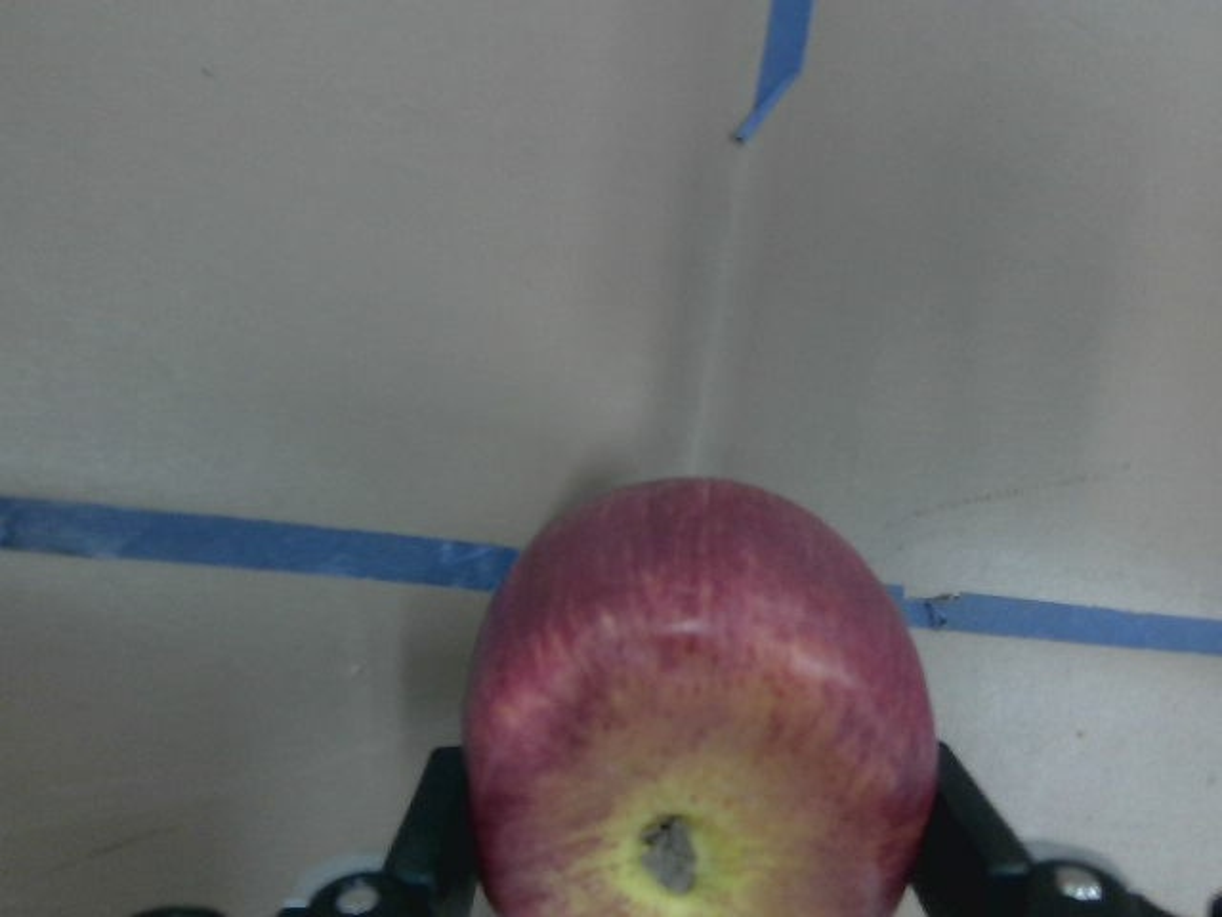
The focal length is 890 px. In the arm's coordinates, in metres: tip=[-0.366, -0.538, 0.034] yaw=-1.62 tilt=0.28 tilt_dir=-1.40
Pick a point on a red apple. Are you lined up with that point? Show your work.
Red apple: at (697, 721)
Going straight down, the gripper lands at: (684, 779)
Offset right in the picture ≈ -0.007 m
Offset up in the picture ≈ 0.020 m
Picture right, in the arm's axes = (cos(yaw), sin(yaw)) = (cos(-1.62), sin(-1.62)) = (-0.049, -0.999)
Picture up, in the arm's axes = (-sin(yaw), cos(yaw)) = (0.999, -0.049)
Move = offset right × picture right + offset up × picture up = -0.007 × (-0.049, -0.999) + 0.020 × (0.999, -0.049) = (0.020, 0.006) m
Goal = tip + move = (-0.366, -0.538) + (0.020, 0.006) = (-0.346, -0.532) m
Length of the move = √(0.020² + 0.006²) = 0.021 m
Lined up (within 0.02 m)? 0.021 ≥ 0.02, so no
